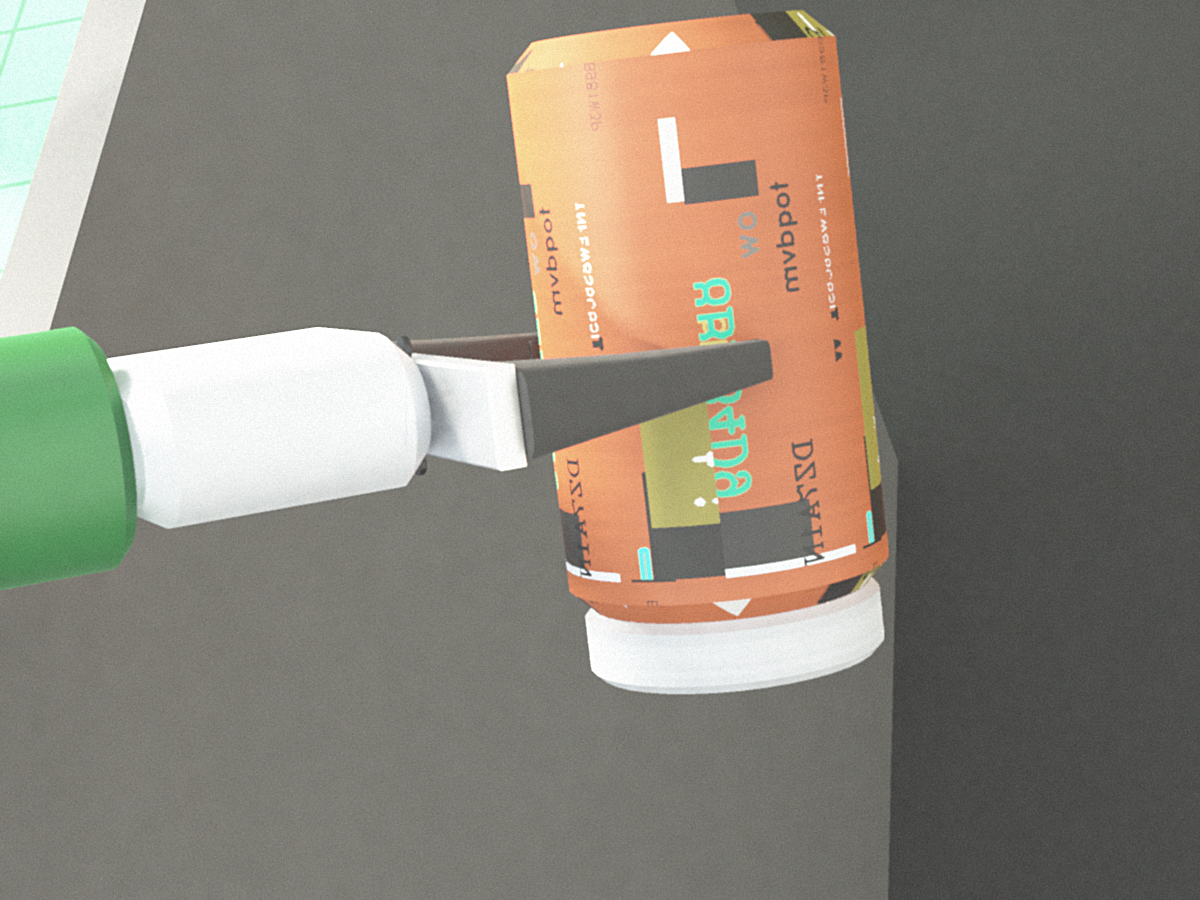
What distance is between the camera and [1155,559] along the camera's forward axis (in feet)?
5.458

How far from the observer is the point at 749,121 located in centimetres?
49.3

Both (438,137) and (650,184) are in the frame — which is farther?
(438,137)

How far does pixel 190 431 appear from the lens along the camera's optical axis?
17.77 inches

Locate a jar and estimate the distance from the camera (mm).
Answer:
(698, 248), 494 mm

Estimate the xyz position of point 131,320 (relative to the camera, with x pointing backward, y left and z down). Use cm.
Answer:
(-68.1, 12.9, -3.6)

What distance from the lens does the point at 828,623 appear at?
0.513 metres

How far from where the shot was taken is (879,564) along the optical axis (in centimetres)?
52.2

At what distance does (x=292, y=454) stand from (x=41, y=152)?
25.7 centimetres

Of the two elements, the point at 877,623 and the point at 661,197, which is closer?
the point at 661,197

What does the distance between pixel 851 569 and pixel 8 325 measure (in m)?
0.251

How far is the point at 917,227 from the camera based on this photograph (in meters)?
1.913

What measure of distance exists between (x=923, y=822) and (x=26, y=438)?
47.80 inches

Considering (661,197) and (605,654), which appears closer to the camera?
(661,197)

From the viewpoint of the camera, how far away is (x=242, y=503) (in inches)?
18.17

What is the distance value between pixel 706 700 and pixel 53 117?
597mm

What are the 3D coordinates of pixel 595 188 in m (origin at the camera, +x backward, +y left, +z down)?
(-0.497, 0.001, -0.053)

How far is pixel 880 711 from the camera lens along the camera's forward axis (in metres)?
1.617
